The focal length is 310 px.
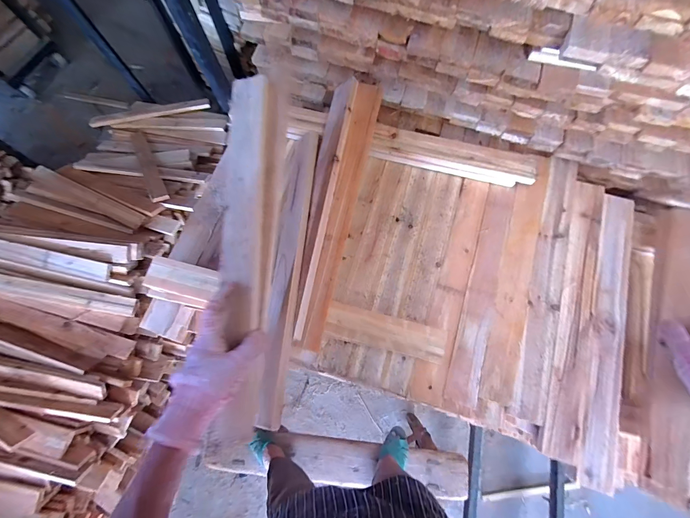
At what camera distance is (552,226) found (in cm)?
56.8

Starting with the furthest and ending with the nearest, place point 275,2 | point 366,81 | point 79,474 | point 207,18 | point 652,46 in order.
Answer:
point 207,18, point 79,474, point 366,81, point 275,2, point 652,46

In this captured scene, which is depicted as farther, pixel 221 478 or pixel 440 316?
pixel 221 478

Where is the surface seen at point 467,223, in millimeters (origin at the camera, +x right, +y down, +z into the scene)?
(232, -67, 579)

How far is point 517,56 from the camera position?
478 mm

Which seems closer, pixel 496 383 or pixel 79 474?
pixel 496 383

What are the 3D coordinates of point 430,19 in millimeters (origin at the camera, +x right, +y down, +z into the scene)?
(126, -351, 448)

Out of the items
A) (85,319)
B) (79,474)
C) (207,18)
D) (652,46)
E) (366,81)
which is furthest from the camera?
(207,18)

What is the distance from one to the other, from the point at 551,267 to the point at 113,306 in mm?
1092

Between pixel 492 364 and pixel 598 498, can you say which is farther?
pixel 598 498

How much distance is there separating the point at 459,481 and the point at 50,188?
5.884 ft

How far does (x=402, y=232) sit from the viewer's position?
1.888ft

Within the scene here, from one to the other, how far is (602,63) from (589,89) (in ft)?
0.169

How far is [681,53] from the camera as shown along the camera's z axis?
39.4 centimetres

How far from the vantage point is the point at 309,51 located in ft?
1.873

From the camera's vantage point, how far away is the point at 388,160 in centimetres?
61.3

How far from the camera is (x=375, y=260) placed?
22.05 inches

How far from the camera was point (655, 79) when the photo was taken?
0.407m

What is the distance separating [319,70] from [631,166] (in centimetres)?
60.6

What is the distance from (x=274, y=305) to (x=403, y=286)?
8.94 inches

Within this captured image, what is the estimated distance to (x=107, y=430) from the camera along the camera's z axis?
0.831 metres

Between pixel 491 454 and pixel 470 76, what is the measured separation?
1.668 meters

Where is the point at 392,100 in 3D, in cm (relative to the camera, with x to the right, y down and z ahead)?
(9.3, -31.3, 60.2)
